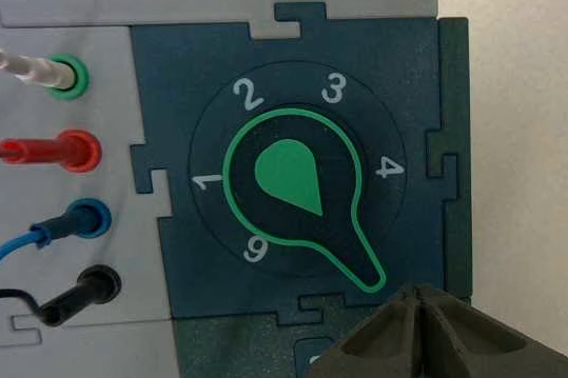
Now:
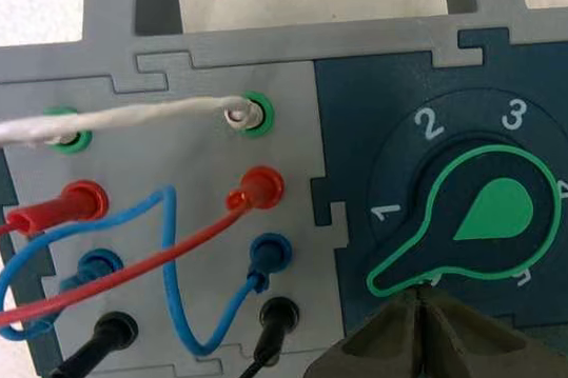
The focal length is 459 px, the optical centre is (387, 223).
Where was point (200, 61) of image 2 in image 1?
[11, 20]
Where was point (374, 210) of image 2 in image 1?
[196, 179]
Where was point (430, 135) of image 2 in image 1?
[250, 105]
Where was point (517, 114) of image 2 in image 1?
[337, 88]
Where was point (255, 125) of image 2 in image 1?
[66, 88]
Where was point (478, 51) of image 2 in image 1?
[296, 24]
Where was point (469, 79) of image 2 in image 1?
[287, 52]
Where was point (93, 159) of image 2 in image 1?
out of view
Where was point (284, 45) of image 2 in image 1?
[97, 9]
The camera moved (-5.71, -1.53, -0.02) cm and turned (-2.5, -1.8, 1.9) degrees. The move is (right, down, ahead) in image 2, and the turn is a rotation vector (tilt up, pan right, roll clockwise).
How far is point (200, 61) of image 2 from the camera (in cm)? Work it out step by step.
In image 1: (11, 20)
Lens distortion: too large to triangulate
Depth by eye ≈ 14.3 cm
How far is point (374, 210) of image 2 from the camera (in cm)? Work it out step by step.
In image 1: (196, 179)
Lens distortion: small
Corrected for the turn = (196, 179) rotated by (2.5, 1.8, -1.9) degrees = (210, 165)
Disparity in x = 210 - 374 = -164 px
Pixels from centre = 210 - 387 = -177 px
Depth = (focal length * move right - pixels from centre * move ahead) / disparity = (459 * (-5.71) - (-177) * (-0.02)) / (-164) = (-2620.89 - 3.54) / (-164) = -2624.43 / (-164) = 16.0 cm
